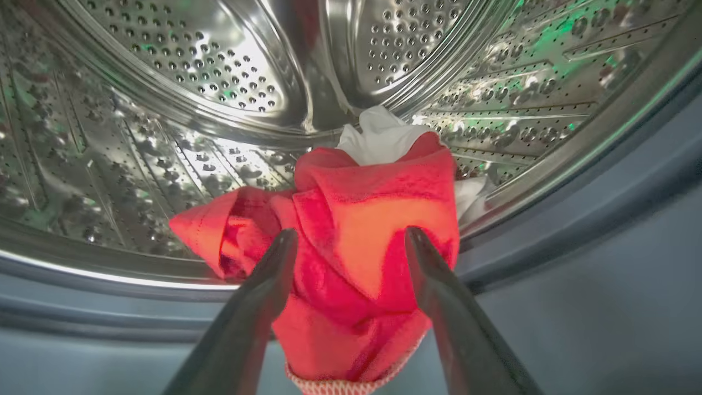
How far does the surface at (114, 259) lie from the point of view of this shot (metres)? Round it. 0.15m.
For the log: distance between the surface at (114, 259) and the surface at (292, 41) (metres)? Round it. 0.29m.
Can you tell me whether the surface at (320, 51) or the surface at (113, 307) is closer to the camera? The surface at (113, 307).
